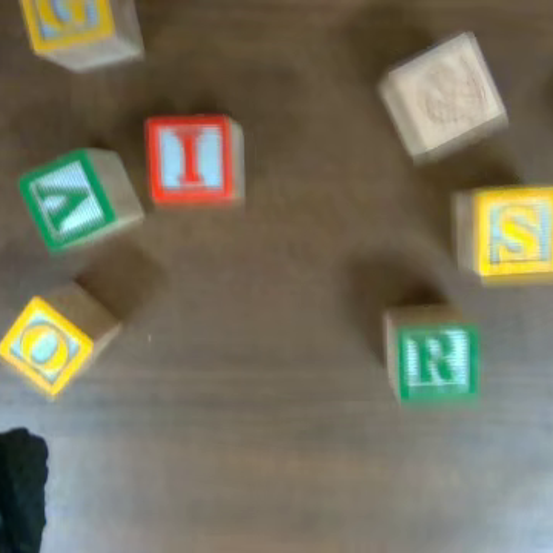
From the camera's view, the space between the yellow cube at pixel column 510, row 217 and the block at pixel column 80, row 194 lies on which side of the yellow cube at pixel column 510, row 217, left or right?
Left.

Sweeping sideways from the photo's centre, which direction gets you to the edge without ever passing the yellow cube at pixel column 510, row 217, right or left?
Left.

